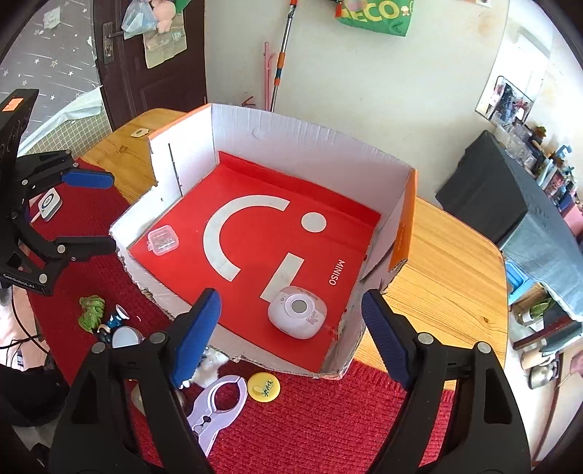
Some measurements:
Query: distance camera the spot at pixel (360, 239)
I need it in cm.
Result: 27.3 centimeters or so.
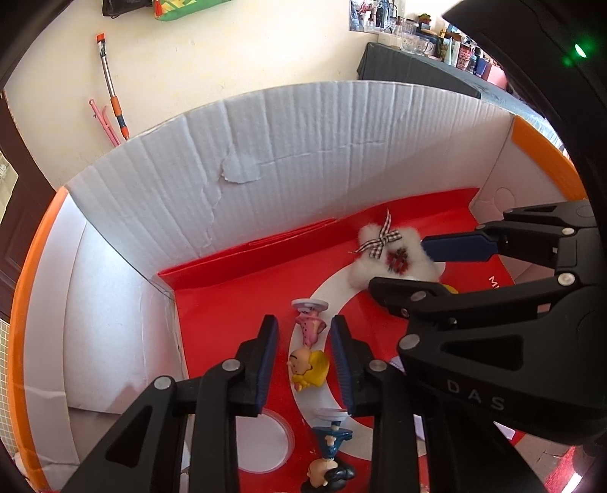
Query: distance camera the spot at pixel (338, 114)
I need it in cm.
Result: 9.1 centimeters or so.
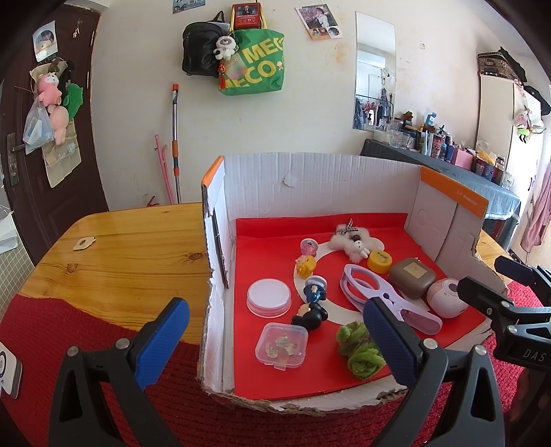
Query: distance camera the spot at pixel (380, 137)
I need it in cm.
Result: 112.7 centimeters or so.
